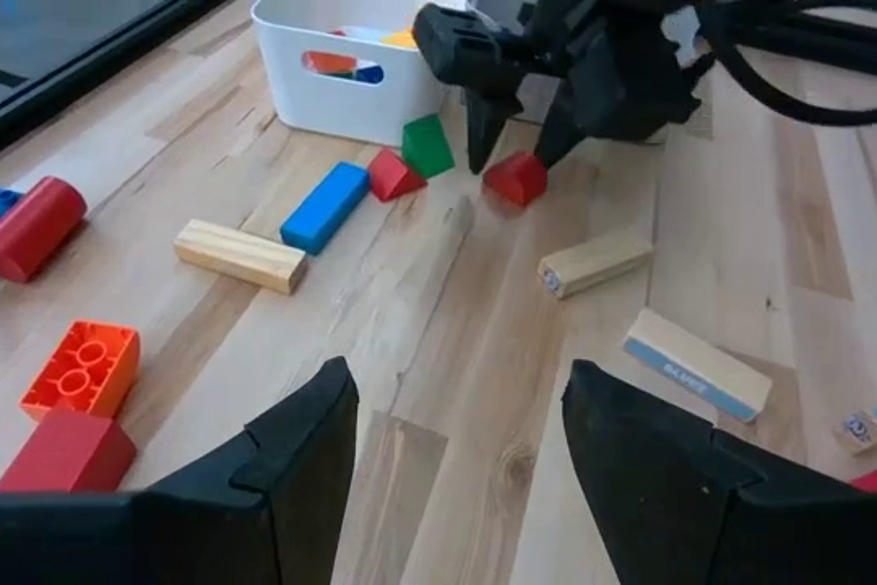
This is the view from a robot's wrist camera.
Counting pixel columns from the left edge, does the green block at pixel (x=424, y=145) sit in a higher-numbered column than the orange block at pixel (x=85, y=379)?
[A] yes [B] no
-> A
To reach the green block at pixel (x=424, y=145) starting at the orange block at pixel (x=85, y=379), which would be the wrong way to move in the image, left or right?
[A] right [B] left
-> B
